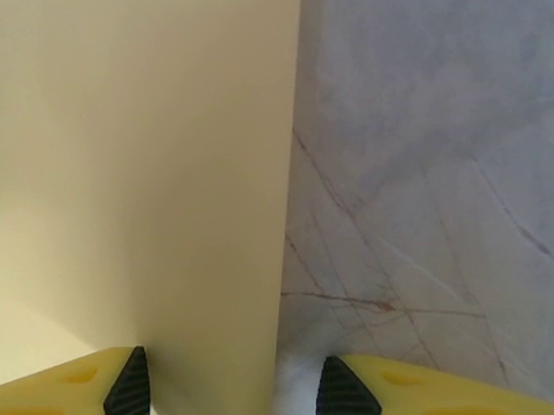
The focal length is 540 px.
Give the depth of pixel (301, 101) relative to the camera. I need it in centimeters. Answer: 8 centimeters
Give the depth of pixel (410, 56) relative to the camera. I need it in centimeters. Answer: 7 centimeters
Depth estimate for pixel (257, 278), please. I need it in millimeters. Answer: 89 millimeters
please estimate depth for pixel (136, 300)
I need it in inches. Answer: 4 inches
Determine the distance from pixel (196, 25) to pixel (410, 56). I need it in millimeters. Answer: 30 millimeters
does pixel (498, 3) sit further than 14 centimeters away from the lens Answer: No
